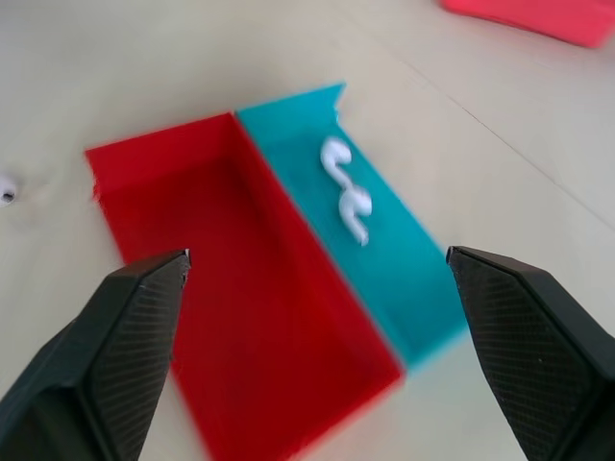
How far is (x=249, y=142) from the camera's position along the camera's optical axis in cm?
20.9

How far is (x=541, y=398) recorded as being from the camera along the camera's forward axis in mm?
65

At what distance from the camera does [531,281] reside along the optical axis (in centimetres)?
7.1

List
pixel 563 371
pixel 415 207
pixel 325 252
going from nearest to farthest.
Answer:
pixel 563 371 → pixel 325 252 → pixel 415 207

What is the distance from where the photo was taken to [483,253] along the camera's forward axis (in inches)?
3.59

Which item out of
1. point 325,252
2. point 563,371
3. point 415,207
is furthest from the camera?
point 415,207

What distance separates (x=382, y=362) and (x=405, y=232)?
0.309 feet

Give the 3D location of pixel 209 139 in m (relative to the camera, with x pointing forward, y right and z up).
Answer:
(0.214, -0.052, 0.050)

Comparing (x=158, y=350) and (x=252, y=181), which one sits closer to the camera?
(x=158, y=350)

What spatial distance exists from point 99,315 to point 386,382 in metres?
0.127

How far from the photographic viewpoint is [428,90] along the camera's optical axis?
330 millimetres

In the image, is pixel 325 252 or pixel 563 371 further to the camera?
pixel 325 252

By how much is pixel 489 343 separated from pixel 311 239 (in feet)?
0.377

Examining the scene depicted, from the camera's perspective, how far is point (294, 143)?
253mm

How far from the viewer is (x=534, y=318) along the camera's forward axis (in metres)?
0.067

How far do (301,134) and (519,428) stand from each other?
215 mm

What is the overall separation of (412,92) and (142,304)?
12.28 inches

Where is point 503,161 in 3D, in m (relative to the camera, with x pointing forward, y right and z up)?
(0.298, 0.160, 0.053)

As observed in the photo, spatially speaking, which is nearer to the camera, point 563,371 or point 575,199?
point 563,371

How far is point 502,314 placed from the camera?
3.03 inches

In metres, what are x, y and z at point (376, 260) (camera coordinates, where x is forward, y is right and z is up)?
(0.218, 0.043, -0.019)

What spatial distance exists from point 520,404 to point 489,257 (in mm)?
31

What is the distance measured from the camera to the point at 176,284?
0.303 ft
